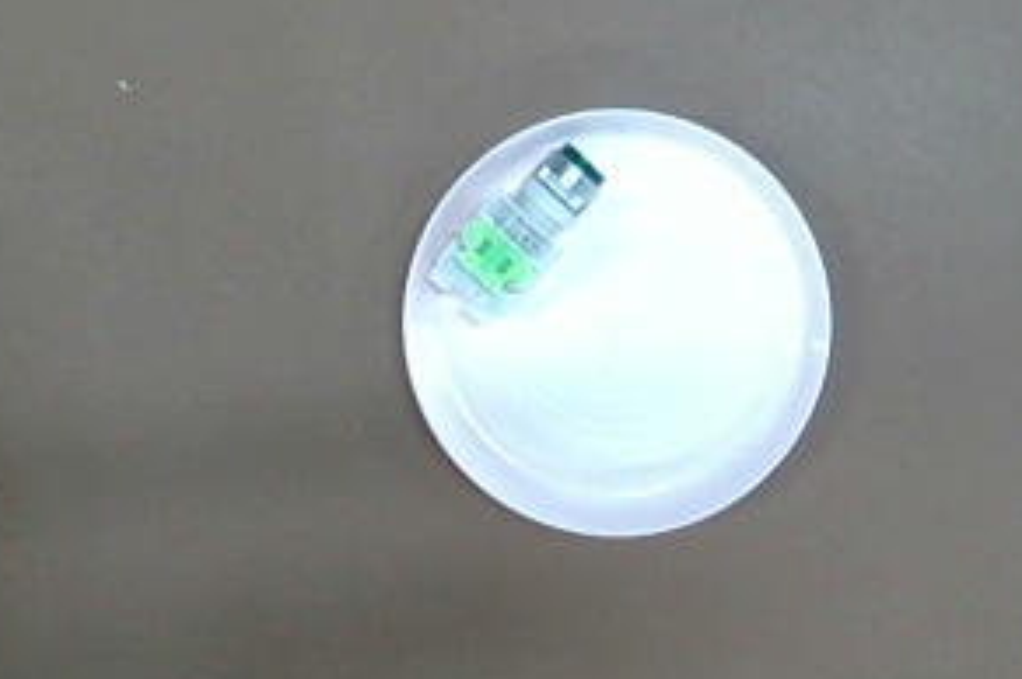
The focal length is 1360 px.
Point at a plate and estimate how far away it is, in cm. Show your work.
Location: (645, 383)
Edges: (404, 322), (831, 322)
Apparent size = 831 - 404 = 427 px
Real size: about 18.5 cm
Distance from the camera = focal length * real size / apparent size = 1360 * 18.5 / 427 = 58.9 cm
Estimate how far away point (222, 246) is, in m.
0.597
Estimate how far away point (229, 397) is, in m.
0.605
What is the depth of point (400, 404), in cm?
60.5
